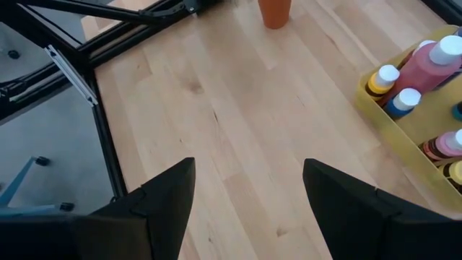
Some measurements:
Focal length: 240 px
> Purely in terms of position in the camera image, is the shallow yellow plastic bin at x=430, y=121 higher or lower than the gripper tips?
Higher
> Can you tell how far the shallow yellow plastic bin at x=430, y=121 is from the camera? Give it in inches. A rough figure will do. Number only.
16
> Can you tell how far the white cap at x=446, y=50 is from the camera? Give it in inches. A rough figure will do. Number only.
11
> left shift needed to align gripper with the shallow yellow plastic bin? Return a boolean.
False
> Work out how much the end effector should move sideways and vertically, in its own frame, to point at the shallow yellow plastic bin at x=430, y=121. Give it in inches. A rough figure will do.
right: 13 / down: 3
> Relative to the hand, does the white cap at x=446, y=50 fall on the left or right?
right
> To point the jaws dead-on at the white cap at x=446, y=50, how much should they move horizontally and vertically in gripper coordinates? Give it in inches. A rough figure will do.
right: 10 / up: 2
